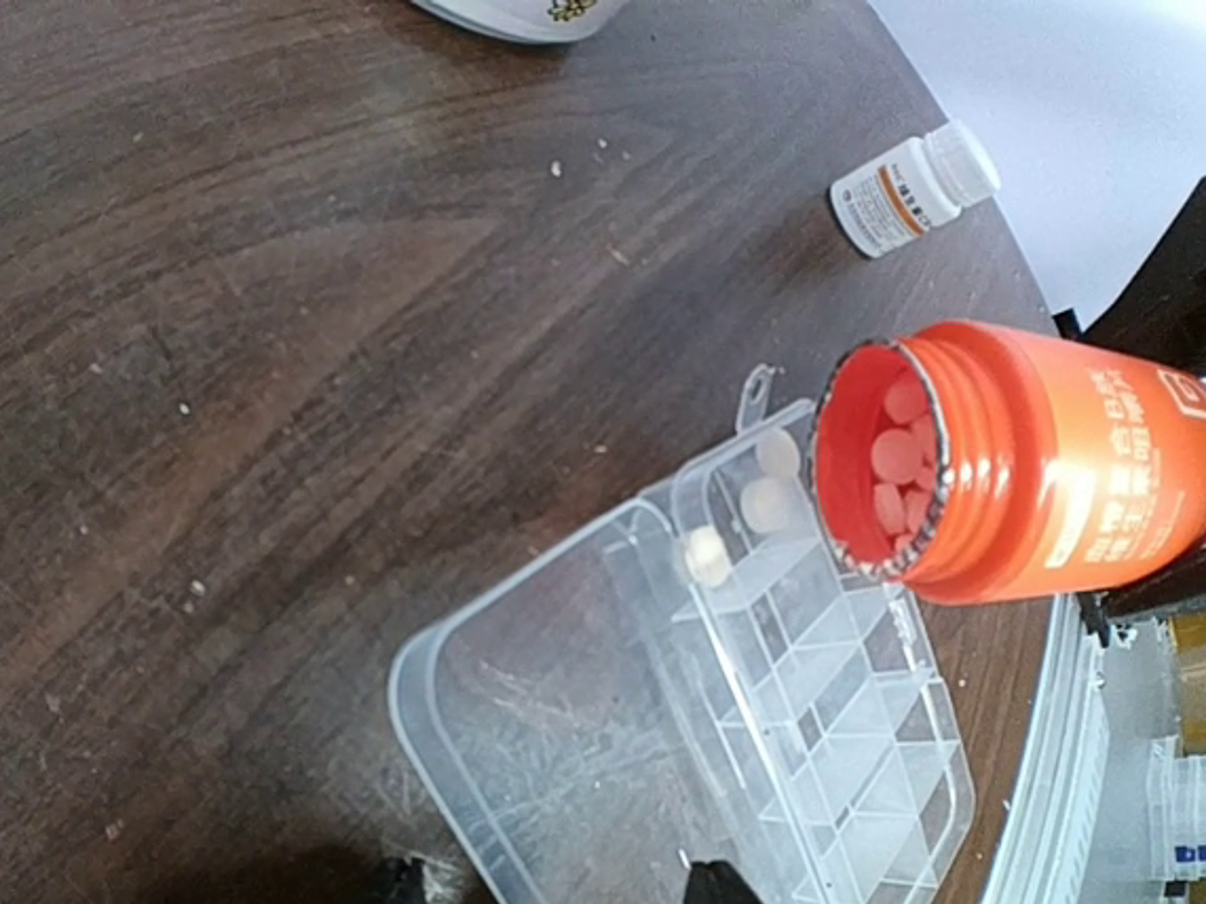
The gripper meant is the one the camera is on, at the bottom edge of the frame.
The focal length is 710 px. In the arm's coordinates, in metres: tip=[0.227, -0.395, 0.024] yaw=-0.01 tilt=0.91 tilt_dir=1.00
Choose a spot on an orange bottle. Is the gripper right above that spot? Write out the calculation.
Orange bottle: at (1052, 459)
Where the gripper would land: (508, 881)
Error right in the picture: about 0.053 m
Error up in the picture: about 0.061 m
Picture right, in the arm's axes = (cos(yaw), sin(yaw)) = (cos(-0.01), sin(-0.01)) = (1.000, -0.010)
Picture up, in the arm's axes = (-sin(yaw), cos(yaw)) = (0.010, 1.000)
Move = error right * picture right + error up * picture up = 0.053 * (1.000, -0.010) + 0.061 * (0.010, 1.000) = (0.054, 0.060) m
New position = tip + move = (0.227, -0.395) + (0.054, 0.060) = (0.281, -0.335) m
Distance to move = sqrt(0.054^2 + 0.060^2) = 0.081 m
Lined up (within 0.02 m)? 0.081 >= 0.02, so no
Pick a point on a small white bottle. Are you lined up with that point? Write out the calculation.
Small white bottle: at (913, 189)
Where the gripper would land: (508, 881)
Error right in the picture: about 0.131 m
Error up in the picture: about 0.194 m
Picture right, in the arm's axes = (cos(yaw), sin(yaw)) = (cos(-0.01), sin(-0.01)) = (1.000, -0.010)
Picture up, in the arm's axes = (-sin(yaw), cos(yaw)) = (0.010, 1.000)
Move = error right * picture right + error up * picture up = 0.131 * (1.000, -0.010) + 0.194 * (0.010, 1.000) = (0.133, 0.193) m
New position = tip + move = (0.227, -0.395) + (0.133, 0.193) = (0.360, -0.202) m
Distance to move = sqrt(0.133^2 + 0.193^2) = 0.234 m
Lined up (within 0.02 m)? 0.234 >= 0.02, so no
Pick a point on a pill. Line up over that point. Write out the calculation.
Pill: at (898, 459)
Where the gripper would land: (508, 881)
Error right in the picture: about 0.039 m
Error up in the picture: about 0.064 m
Picture right, in the arm's axes = (cos(yaw), sin(yaw)) = (cos(-0.01), sin(-0.01)) = (1.000, -0.010)
Picture up, in the arm's axes = (-sin(yaw), cos(yaw)) = (0.010, 1.000)
Move = error right * picture right + error up * picture up = 0.039 * (1.000, -0.010) + 0.064 * (0.010, 1.000) = (0.040, 0.064) m
New position = tip + move = (0.227, -0.395) + (0.040, 0.064) = (0.267, -0.331) m
Distance to move = sqrt(0.040^2 + 0.064^2) = 0.075 m
Lined up to begin with (within 0.02 m)? 0.075 >= 0.02, so no
